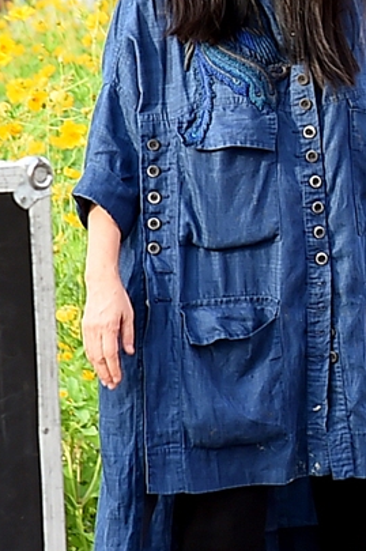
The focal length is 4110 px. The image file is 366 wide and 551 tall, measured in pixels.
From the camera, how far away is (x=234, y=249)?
7066 mm

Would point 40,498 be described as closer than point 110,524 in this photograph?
Yes

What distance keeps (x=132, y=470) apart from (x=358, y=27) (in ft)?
2.92

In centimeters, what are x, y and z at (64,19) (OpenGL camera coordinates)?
(-43, 94, -1506)

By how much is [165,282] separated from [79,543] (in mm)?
1790

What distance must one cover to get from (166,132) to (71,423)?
212 cm

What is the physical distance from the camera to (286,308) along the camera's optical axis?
277 inches

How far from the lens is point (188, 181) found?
7.07m

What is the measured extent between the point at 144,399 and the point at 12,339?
1.51 metres

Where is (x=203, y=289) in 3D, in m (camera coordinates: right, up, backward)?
(0.04, -0.02, -7.05)

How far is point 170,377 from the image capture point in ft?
23.2

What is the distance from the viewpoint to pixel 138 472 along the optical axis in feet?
23.4

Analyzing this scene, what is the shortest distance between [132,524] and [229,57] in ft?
2.72

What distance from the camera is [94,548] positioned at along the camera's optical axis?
7.33 metres

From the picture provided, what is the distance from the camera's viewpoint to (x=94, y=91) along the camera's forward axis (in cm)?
1342

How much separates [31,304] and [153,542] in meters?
1.65

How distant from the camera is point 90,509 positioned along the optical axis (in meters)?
8.87

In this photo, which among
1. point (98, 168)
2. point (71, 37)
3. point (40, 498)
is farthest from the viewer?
point (71, 37)

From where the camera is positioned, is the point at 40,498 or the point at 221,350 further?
the point at 221,350

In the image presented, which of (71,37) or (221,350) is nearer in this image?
(221,350)

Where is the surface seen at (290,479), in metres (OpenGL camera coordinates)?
(0.18, -0.35, -7.06)

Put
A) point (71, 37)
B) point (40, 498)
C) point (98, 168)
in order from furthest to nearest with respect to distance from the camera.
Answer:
1. point (71, 37)
2. point (98, 168)
3. point (40, 498)

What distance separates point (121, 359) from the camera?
7094mm
